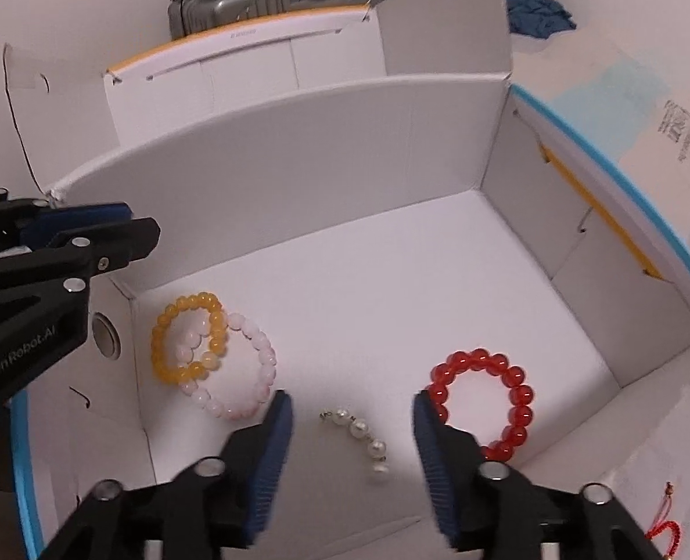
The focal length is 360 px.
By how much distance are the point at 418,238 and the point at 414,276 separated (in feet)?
0.12

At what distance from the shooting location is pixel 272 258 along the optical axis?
27.1 cm

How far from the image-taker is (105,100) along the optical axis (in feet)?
1.00

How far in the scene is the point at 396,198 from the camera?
0.29m

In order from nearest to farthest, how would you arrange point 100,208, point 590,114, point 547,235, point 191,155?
1. point 100,208
2. point 191,155
3. point 547,235
4. point 590,114

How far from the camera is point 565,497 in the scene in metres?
0.06

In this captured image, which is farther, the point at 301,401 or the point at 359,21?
the point at 359,21

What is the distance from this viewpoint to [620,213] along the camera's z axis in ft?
0.56

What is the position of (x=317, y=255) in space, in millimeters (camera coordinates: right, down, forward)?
(-20, -19, 272)

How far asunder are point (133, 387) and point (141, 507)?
0.569ft

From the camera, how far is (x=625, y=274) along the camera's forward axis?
7.09 inches

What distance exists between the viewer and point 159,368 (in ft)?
0.70

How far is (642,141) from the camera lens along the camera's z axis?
432mm

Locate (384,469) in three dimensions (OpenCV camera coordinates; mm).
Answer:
(22, 107, 182)

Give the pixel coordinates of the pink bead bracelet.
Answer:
(252, 375)

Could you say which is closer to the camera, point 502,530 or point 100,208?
point 502,530

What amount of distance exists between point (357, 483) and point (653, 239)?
227mm

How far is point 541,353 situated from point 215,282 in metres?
0.24
